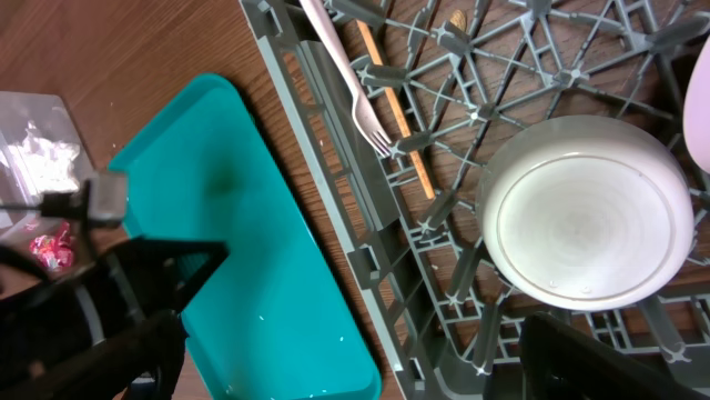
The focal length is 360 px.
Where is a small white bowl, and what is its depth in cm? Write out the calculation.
Position in the image: (585, 209)
Edges: (561, 118), (608, 307)
Span in pixels = sqrt((608 - 561)**2 + (307 - 118)**2) = 195 px
Real span ~ 10.8 cm
Distance = focal length * real span / span in pixels = 360 * 10.8 / 195 = 19.9 cm
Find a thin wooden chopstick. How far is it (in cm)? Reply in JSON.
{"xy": [373, 50], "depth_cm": 28.2}
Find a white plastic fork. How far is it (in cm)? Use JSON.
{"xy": [366, 120], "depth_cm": 30.4}
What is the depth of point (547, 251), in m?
0.20
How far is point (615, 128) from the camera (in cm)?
18.8
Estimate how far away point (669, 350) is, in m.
0.19
